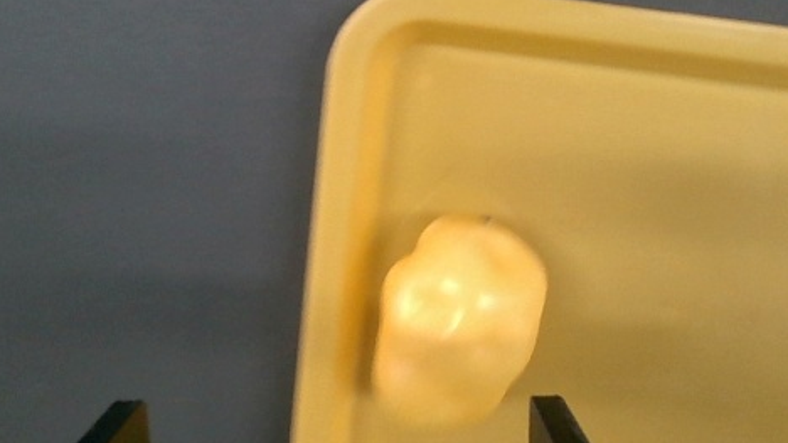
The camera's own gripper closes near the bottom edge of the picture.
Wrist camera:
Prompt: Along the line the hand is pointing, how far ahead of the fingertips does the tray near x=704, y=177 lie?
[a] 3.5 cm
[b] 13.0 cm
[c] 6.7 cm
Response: b

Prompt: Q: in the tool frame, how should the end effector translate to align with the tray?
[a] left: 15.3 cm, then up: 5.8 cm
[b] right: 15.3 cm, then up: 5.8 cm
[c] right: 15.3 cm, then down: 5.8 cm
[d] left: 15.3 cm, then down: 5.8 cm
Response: b

